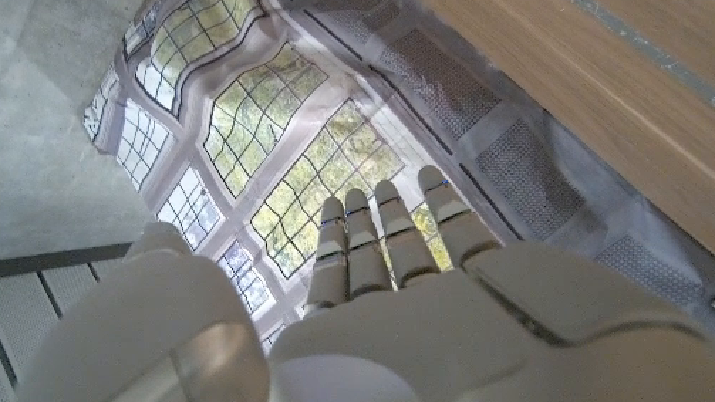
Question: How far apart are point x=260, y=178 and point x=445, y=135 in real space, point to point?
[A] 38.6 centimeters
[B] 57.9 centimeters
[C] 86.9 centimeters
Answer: [A]

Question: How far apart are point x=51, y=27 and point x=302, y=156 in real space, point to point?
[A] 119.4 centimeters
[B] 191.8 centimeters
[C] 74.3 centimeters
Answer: [C]

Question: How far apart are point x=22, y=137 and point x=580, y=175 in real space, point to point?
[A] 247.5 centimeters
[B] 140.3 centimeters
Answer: [B]

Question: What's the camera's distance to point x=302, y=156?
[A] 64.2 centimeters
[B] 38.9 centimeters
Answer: [A]

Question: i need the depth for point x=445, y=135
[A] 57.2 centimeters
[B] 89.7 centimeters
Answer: [A]

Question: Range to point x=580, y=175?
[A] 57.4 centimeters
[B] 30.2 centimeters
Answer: [A]

